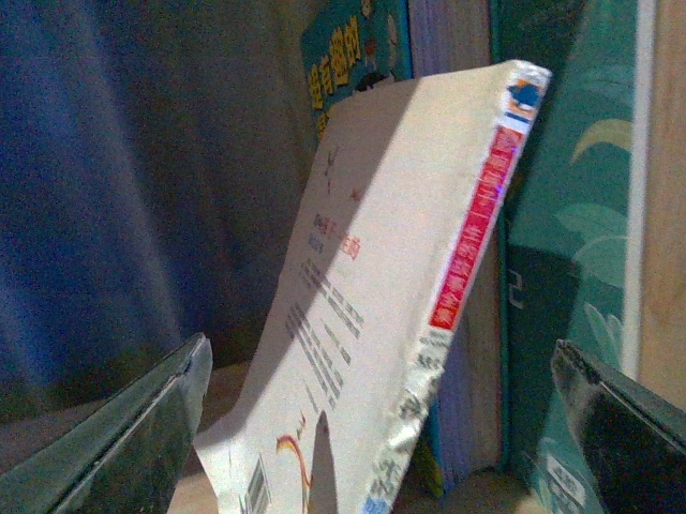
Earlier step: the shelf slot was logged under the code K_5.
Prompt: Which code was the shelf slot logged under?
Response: K_5

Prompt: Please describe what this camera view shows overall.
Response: A thick white book with Chinese text and a red strip on its spine leans at an angle in the middle of the view. Other books stand behind it and to its right, including a green one with a leaf pattern, and a dark blue surface fills the left. Two dark, ridged gripper fingers reach in from the lower left and lower right.

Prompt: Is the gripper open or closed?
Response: Open

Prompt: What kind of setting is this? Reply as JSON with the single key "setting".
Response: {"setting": "a row of upright books, like on a bookshelf"}

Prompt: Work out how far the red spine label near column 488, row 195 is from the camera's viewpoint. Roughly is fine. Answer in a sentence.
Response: The distance from the camera to the red spine label near column 488, row 195 comes out to 9cm.

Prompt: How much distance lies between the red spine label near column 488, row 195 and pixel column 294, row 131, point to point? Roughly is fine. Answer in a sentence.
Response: The direct distance between the red spine label near column 488, row 195 and pixel column 294, row 131 works out to 38cm.

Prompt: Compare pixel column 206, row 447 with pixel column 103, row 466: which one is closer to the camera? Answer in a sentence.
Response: Checking pixel column 206, row 447 against pixel column 103, row 466, the one with less depth is pixel column 103, row 466.

